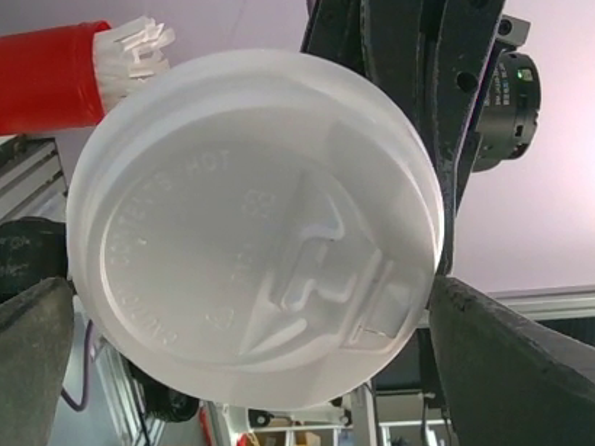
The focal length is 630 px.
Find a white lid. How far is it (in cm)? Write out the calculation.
Pixel: (254, 212)
Endpoints: (73, 181), (434, 271)
Size in pixels = √((434 − 73)² + (271 − 181)²) = 372 px
True size ≈ 8.3 cm
Depth = focal length × true size ÷ size in pixels = 630 × 8.3 ÷ 372 = 14.1 cm
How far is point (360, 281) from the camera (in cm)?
14.3
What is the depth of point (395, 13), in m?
0.206
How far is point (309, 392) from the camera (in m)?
0.156
